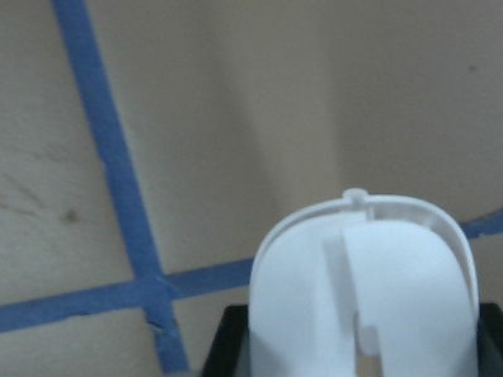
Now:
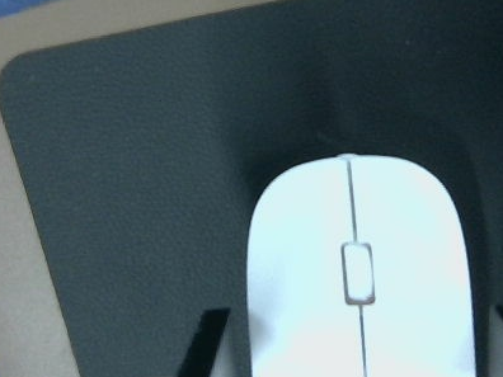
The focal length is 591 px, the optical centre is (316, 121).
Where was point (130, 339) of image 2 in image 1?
out of view
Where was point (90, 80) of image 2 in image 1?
out of view
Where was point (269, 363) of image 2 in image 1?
out of view
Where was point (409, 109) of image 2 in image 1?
out of view
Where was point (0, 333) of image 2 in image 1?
out of view
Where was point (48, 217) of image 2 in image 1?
out of view
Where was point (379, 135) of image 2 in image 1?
out of view
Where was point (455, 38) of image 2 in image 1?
out of view
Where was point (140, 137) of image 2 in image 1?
out of view
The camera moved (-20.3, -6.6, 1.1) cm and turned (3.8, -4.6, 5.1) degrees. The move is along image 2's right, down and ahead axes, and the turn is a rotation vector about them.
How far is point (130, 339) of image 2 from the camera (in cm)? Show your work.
Same point in image 1: out of view, so can't triangulate
Estimated depth ≈ 17.4 cm
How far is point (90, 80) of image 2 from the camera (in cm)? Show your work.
Same point in image 1: out of view, so can't triangulate
Estimated depth ≈ 16.2 cm
